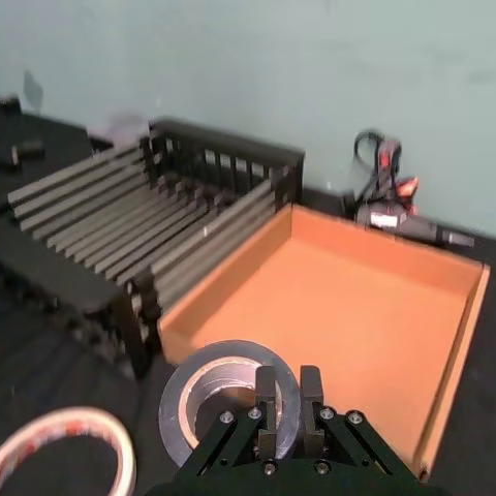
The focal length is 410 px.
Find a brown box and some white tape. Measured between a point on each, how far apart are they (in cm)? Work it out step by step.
Brown box: at (377, 309), depth ≈ 36.5 cm
White tape: at (81, 421), depth ≈ 27.4 cm
Difference across the image ≈ 23.3 cm
Depth difference = 36.5 - 27.4 = 9.1 cm
Straight-line distance = sqrt(difference across the image^2 + depth difference^2) = sqrt(23.3^2 + 9.1^2) = 25.0 cm
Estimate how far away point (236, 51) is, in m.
0.504
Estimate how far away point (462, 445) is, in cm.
26.6
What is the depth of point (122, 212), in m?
0.479
